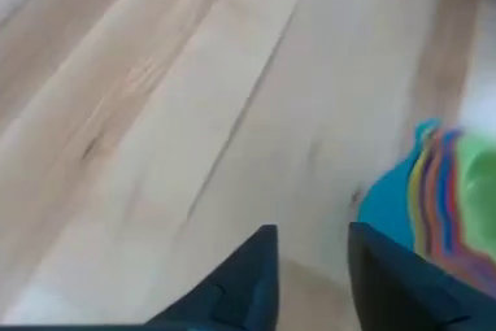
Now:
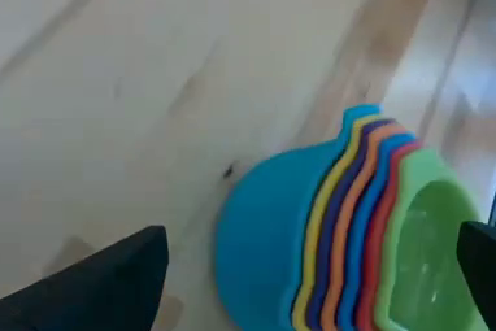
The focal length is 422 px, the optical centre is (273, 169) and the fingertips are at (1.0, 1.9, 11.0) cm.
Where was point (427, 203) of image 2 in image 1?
[490, 169]
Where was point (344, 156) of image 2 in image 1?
[420, 156]
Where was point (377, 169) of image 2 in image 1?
[442, 157]
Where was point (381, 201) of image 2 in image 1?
[451, 178]
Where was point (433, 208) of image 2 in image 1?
out of view
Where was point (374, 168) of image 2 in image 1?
[441, 156]
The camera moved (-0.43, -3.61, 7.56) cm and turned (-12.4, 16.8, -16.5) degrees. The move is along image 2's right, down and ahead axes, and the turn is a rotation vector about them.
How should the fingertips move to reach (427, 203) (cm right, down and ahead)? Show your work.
Same point in image 1: (490, 169)
Lens distortion: small
Without the rotation = (490, 169) rotated by (12.4, -16.8, 16.5) degrees = (357, 121)
Disparity in y = 121 - 203 = -82 px
Pixels from centre = 121 - 169 = -48 px
Depth = (focal length * move down - pixels from centre * move ahead) / disparity = (422 * (-3.61) - (-48) * 7.56) / (-82) = (-1523.42 - (-362.88)) / (-82) = -1160.54 / (-82) = 14.2 cm
Right of the camera = (x - centre x) * depth / focal length = (427 - 273) * 14.2 / 422 = 5.2 cm
Down from the camera = (y - centre y) * depth / focal length = (203 - 169) * 14.2 / 422 = 1.1 cm
From the fingertips = (right, down, depth) - fingertips = (5.2, 1.1, 14.2) - (1.0, 1.9, 11.0) = (4.2, -0.8, 3.2) cm
Between the fingers? no
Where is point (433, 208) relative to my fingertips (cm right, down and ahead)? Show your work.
Same point in image 1: out of view, so can't triangulate
Estimated depth ≈ 14.0 cm
Right of the camera = (x - centre x) * depth / focal length = (433 - 273) * 14.0 / 422 = 5.3 cm
Down from the camera = (y - centre y) * depth / focal length = (208 - 169) * 14.0 / 422 = 1.3 cm
From the fingertips = (right, down, depth) - fingertips = (5.3, 1.3, 14.0) - (1.0, 1.9, 11.0) = (4.3, -0.6, 3.0) cm
Between the fingers? no
